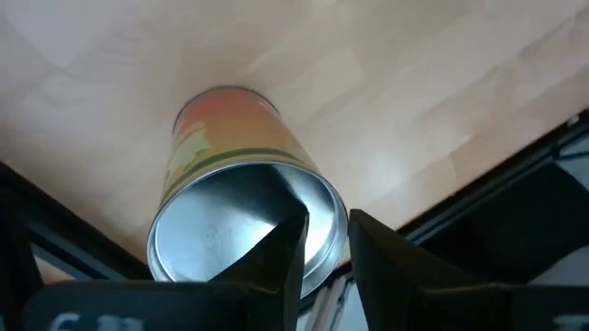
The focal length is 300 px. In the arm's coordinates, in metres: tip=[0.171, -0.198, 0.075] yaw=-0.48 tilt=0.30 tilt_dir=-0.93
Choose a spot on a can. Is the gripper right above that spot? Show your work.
Can: at (242, 173)
Where the gripper would land: (324, 220)
Error right in the image ≈ -0.028 m
Error up in the image ≈ 0.021 m
Image right, in the arm's axes = (cos(yaw), sin(yaw)) = (cos(-0.48), sin(-0.48)) = (0.887, -0.462)
Image up, in the arm's axes = (-sin(yaw), cos(yaw)) = (0.462, 0.887)
Move = error right × image right + error up × image up = -0.028 × (0.887, -0.462) + 0.021 × (0.462, 0.887) = (-0.015, 0.032) m
Target = tip + move = (0.171, -0.198) + (-0.015, 0.032) = (0.156, -0.166) m
Length of the move = √((-0.015)² + 0.032²) = 0.035 m
Lined up (within 0.02 m)? 0.035 ≥ 0.02, so no
